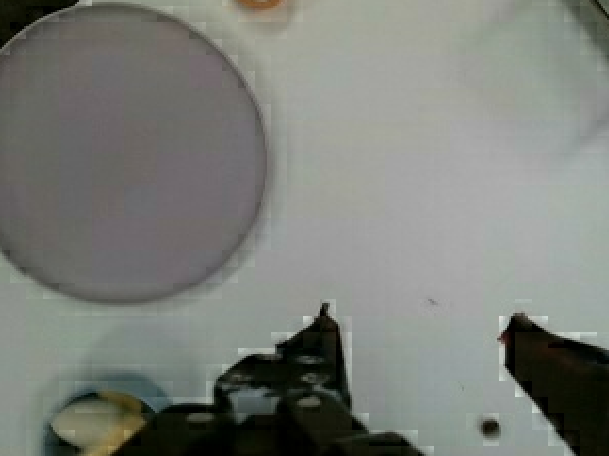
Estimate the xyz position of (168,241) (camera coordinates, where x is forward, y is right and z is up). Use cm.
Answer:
(53.4, -11.6, -1.1)

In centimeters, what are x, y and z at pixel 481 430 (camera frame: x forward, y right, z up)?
(53.2, 14.9, -17.1)

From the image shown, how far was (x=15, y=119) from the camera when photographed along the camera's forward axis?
0.515 metres

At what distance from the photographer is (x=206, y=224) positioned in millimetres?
531

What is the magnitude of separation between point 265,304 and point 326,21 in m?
0.252

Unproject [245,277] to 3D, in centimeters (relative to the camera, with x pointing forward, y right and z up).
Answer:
(54.3, -5.1, -4.3)

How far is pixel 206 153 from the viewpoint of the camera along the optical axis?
0.533 m

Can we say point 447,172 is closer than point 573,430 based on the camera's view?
No

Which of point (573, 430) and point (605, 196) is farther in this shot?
point (605, 196)

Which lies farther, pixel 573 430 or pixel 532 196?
pixel 532 196

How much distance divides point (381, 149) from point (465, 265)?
12.3 cm

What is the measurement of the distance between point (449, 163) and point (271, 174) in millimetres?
154

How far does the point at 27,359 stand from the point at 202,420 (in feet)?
1.646

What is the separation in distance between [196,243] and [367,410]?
0.666ft

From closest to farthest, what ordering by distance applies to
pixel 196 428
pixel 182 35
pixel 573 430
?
1. pixel 196 428
2. pixel 573 430
3. pixel 182 35

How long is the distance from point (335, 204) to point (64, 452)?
308 mm

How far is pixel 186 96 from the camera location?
0.532m

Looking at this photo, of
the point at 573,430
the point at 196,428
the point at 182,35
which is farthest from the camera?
the point at 182,35

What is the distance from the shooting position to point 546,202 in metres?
0.539

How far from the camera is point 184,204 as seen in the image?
0.533 m

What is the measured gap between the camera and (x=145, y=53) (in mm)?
530

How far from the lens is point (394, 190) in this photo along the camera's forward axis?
1.787 feet

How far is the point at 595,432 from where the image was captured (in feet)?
0.439
